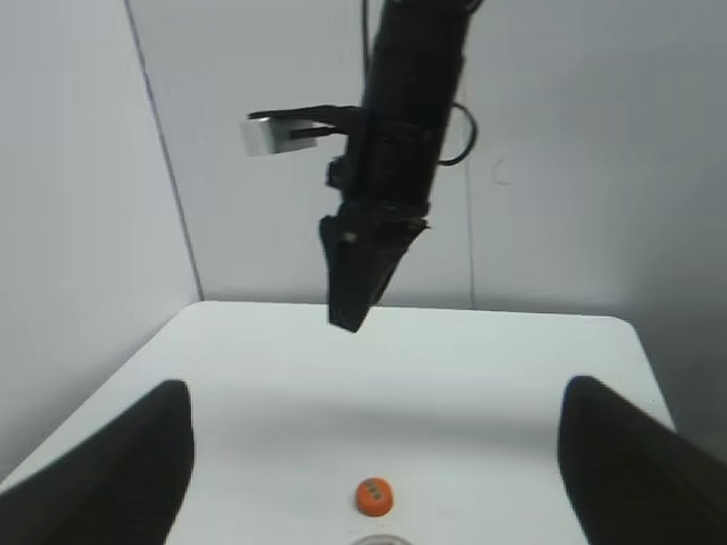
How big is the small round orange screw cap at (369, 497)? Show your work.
Physical size ≈ 3.0 cm
Endpoints: (356, 497), (392, 497)
Size in pixels = 392 − 356 = 36 px
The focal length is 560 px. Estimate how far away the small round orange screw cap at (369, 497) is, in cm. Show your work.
Depth = focal length × physical size / size in pixels = 560 × 3.0 / 36 = 46.7 cm
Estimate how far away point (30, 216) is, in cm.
56.3
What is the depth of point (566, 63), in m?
0.624
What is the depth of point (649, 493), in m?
0.082
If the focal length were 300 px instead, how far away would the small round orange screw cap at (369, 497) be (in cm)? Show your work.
Depth = focal length × physical size / size in pixels = 300 × 3.0 / 36 = 25.0 cm
